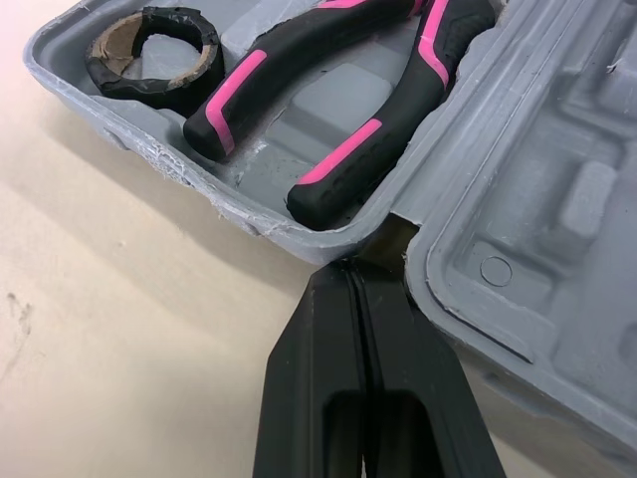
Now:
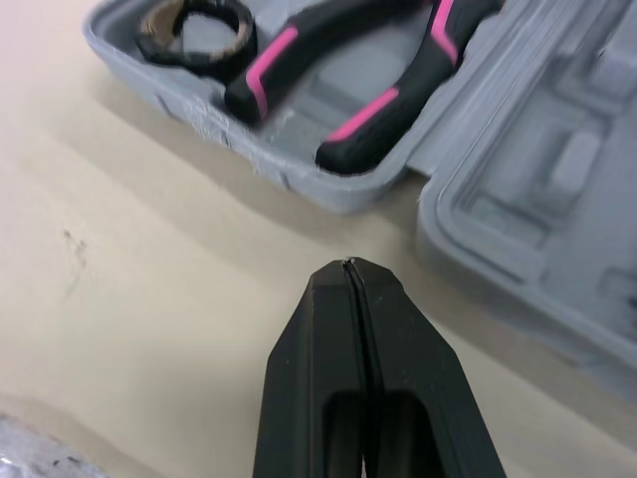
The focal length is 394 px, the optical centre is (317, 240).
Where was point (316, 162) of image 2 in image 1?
[287, 209]
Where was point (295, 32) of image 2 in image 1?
[263, 55]
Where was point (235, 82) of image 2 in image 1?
[194, 114]
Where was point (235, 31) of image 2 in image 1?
[198, 52]
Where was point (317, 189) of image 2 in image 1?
[287, 244]
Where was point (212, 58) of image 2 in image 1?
[171, 85]
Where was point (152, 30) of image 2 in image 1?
[106, 54]
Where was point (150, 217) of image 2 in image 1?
[104, 272]
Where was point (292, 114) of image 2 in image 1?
[264, 145]
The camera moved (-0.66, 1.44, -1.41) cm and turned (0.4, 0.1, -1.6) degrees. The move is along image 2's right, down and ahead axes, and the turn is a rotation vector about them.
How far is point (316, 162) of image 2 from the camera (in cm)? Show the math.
Match in image 1: (287, 209)
Lens distortion: small
Corrected for the turn = (287, 209) rotated by (-0.4, -0.1, 1.6) degrees = (287, 211)
Disparity in y = 211 - 162 = 49 px
Pixels from centre = 211 - 240 = -29 px
Depth = (focal length × move down - pixels from centre × move ahead) / disparity = (394 × 1.44 - (-29) × (-1.41)) / 49 = (567.36 - 40.89) / 49 = 526.47 / 49 = 10.7 cm
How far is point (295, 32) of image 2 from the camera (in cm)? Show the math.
Match in image 1: (263, 55)
Lens distortion: small
Corrected for the turn = (263, 55) rotated by (-0.4, -0.1, 1.6) degrees = (268, 57)
Disparity in x = 268 - 295 = -27 px
Pixels from centre = 268 - 317 = -49 px
Depth = (focal length × move right - pixels from centre × move ahead) / disparity = (394 × (-0.66) - (-49) × (-1.41)) / (-27) = (-260.04 - 69.09) / (-27) = -329.13 / (-27) = 12.2 cm
